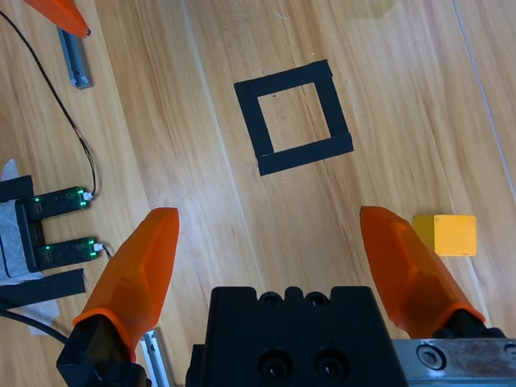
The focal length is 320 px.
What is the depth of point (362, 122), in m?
0.334
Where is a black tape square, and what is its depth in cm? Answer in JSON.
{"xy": [306, 156], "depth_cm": 33.1}
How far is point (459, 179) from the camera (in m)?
0.334
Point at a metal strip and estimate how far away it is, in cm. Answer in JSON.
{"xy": [73, 60], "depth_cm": 31.4}
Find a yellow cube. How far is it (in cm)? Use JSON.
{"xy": [455, 234], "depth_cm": 29.1}
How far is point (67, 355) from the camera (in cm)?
7.4
